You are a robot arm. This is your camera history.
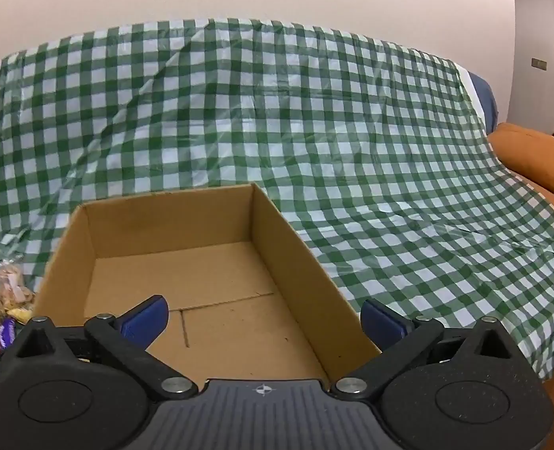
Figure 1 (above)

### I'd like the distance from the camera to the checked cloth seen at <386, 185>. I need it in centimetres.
72.6

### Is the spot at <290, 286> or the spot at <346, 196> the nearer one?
spot at <290, 286>

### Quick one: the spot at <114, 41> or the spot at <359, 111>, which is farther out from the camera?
spot at <359, 111>

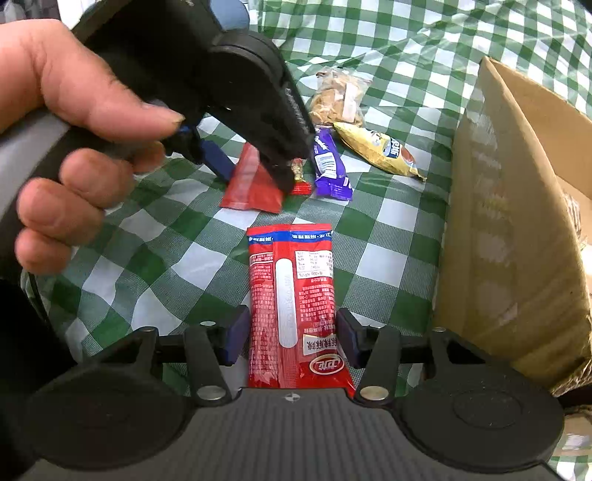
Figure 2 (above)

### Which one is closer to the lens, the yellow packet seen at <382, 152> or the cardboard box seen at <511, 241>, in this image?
cardboard box

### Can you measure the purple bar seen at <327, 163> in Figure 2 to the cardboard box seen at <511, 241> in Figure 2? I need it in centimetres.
17.3

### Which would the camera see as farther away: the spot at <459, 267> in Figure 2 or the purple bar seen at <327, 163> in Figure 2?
purple bar seen at <327, 163> in Figure 2

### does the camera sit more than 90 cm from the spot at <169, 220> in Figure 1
no

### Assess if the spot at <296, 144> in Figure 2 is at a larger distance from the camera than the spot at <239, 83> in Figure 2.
yes

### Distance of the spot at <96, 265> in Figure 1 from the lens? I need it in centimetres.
40.8

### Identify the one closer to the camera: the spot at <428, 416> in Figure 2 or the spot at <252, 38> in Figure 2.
spot at <428, 416> in Figure 2

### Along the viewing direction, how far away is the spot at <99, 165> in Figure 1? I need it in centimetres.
53.6

